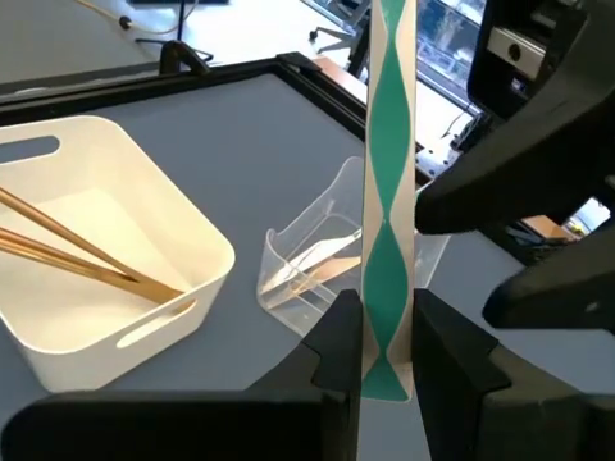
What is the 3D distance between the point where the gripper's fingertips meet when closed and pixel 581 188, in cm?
7.6

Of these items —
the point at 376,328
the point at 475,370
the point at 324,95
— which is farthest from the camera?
the point at 324,95

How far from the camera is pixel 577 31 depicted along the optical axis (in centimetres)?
11.3

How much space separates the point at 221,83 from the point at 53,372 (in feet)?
1.577

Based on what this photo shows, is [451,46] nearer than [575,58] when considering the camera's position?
No

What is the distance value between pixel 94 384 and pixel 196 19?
9.606 feet

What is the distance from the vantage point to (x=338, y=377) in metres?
0.062

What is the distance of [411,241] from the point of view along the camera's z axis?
9.2 cm

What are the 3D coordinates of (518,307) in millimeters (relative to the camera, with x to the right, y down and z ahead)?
(46, 17, 86)

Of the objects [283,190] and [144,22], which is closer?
[283,190]

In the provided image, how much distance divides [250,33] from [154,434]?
318.9 cm

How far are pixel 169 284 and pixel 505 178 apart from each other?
32.4 cm

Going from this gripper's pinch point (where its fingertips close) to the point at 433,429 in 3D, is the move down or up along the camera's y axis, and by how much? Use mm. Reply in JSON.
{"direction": "down", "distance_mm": 19}

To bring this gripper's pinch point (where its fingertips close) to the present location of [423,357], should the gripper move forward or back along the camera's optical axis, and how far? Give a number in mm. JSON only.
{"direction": "back", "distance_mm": 23}

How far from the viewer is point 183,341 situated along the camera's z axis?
34.3 centimetres

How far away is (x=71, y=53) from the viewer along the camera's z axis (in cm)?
207.3

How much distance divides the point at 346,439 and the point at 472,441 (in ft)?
0.065

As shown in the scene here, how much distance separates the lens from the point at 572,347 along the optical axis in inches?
18.85

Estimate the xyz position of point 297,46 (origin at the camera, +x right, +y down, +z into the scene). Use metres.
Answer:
(-0.062, -1.308, 2.975)

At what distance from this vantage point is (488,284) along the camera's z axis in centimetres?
51.0

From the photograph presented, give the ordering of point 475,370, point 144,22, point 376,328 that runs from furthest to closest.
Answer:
point 144,22, point 376,328, point 475,370

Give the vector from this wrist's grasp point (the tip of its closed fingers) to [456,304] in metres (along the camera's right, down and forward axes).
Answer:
(0.154, 0.066, 0.361)

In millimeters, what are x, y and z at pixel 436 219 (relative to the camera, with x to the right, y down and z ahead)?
(31, -3, 98)

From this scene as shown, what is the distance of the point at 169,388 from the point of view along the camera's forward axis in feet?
1.030

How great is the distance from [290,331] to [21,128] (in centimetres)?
26.6

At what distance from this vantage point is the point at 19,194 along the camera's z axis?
36.4 centimetres

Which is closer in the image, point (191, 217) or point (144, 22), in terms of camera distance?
point (191, 217)
